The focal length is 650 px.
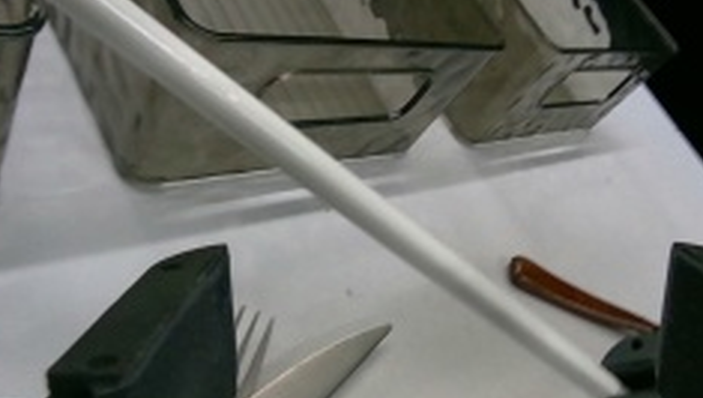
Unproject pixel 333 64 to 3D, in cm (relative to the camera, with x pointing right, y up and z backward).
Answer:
(-0.6, 4.6, -23.0)

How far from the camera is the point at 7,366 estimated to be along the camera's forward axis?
187mm

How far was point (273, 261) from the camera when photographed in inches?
9.97

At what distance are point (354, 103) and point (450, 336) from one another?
124mm

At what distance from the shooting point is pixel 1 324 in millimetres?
192

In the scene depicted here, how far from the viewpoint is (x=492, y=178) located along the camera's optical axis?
36.0 centimetres

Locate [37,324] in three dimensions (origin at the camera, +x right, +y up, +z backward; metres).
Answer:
(-0.093, -0.038, -0.197)

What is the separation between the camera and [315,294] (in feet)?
0.834

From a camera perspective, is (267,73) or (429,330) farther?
(429,330)

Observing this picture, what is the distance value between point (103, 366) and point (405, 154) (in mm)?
273

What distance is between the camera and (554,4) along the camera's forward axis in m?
0.466

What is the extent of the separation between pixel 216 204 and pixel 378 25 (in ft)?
0.464

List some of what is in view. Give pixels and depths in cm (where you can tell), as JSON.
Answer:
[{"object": "brown spoon", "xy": [572, 297], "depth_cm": 32.3}, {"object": "chopstick", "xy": [258, 118]}]

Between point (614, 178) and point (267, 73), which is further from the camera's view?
point (614, 178)

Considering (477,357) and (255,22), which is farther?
(255,22)

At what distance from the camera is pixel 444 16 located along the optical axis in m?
0.306

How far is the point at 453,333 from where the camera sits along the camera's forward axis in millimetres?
278

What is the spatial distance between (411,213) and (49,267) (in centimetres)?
15.9
